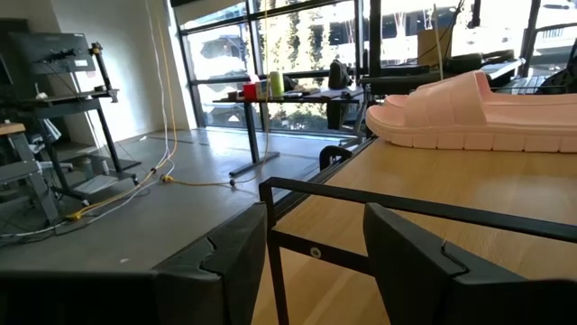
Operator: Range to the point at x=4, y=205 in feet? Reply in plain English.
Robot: The point at x=4, y=205 sits about 7 ft away.
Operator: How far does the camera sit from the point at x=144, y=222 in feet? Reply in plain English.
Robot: The depth is 7 ft.
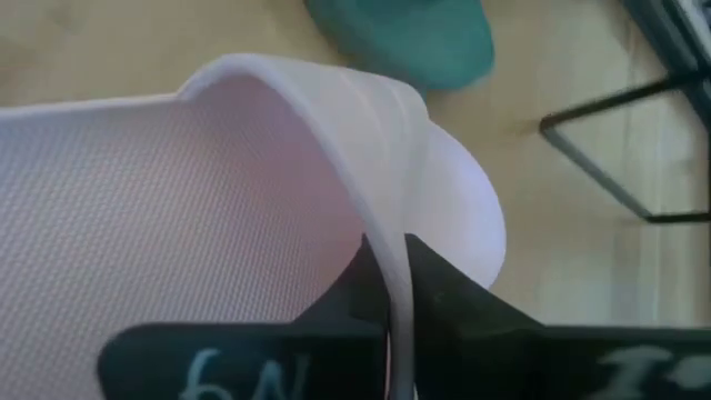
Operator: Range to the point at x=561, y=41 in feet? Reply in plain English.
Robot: The point at x=561, y=41 sits about 1 ft away.
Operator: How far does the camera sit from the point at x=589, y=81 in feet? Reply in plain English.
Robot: The depth is 1 ft.
